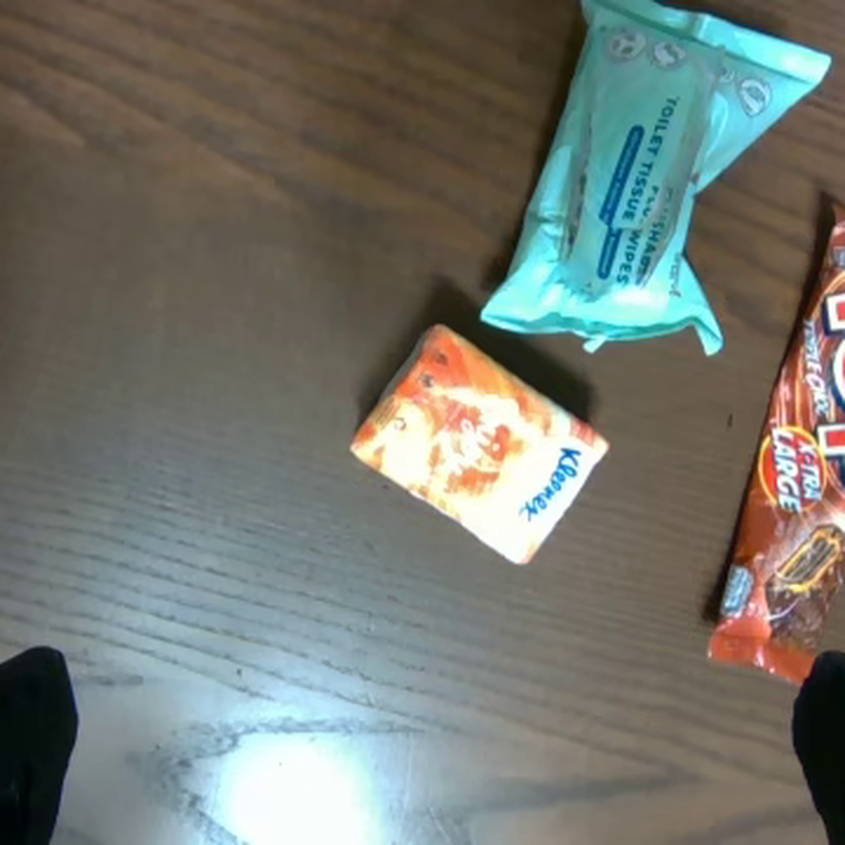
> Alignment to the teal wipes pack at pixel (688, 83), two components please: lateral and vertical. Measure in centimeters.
8.2 cm to the right / 6.3 cm up.
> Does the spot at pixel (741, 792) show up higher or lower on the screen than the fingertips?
Lower.
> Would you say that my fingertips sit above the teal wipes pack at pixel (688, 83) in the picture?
No.
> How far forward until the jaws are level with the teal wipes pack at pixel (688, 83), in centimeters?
19.2 cm.
